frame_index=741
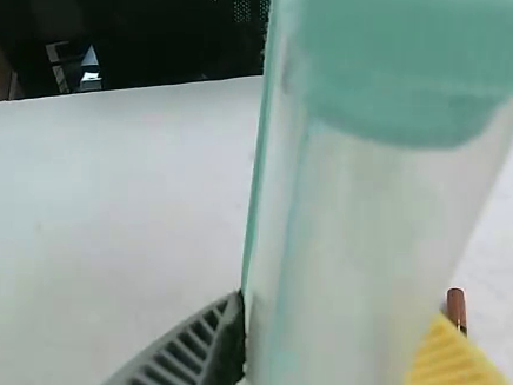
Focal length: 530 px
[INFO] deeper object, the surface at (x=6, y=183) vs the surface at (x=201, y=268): The surface at (x=6, y=183).
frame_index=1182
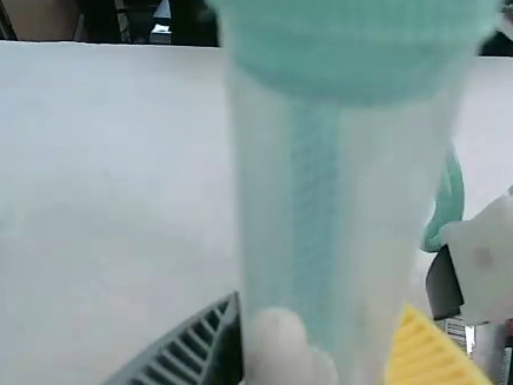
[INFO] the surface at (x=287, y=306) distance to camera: 9cm.
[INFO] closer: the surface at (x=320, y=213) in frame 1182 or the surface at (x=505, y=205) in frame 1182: The surface at (x=320, y=213) in frame 1182.
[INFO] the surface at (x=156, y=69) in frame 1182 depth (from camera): 44cm.
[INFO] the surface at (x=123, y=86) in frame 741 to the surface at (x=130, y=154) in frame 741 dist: 30cm.
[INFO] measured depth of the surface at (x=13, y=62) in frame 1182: 44cm.
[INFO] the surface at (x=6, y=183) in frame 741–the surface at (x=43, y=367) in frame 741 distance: 16cm.
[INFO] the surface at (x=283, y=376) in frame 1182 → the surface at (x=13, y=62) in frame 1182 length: 42cm.
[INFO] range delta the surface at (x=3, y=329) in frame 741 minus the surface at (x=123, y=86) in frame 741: -38cm.
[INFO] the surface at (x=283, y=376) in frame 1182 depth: 9cm.
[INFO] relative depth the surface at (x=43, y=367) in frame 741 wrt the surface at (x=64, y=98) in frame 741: -19cm.
